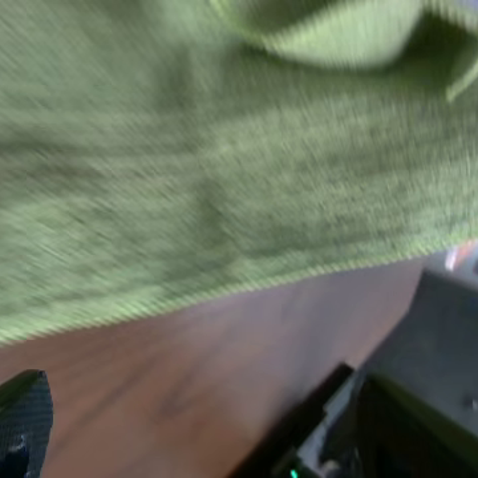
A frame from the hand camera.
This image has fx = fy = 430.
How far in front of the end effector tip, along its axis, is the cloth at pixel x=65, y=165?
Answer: 2.6 in
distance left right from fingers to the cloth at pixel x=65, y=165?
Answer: 1.7 in to the left
